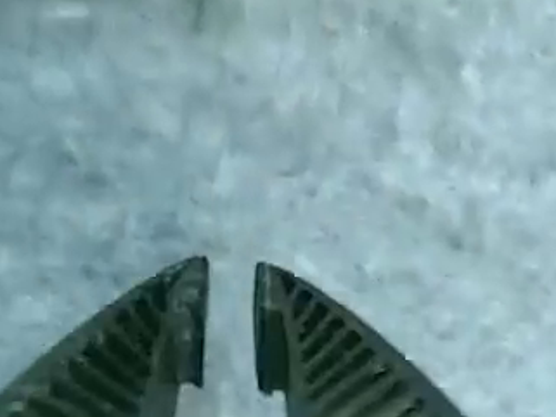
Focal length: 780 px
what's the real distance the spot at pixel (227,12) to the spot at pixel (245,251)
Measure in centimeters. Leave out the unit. 4.0
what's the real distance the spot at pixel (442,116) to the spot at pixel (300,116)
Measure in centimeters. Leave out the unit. 2.5
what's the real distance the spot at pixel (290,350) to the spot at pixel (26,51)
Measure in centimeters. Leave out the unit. 6.6
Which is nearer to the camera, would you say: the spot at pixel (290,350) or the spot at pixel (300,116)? spot at pixel (290,350)
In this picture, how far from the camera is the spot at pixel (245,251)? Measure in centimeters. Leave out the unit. 12.9
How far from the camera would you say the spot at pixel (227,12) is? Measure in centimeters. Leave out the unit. 13.0
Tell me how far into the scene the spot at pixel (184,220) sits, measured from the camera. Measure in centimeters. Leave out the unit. 12.8
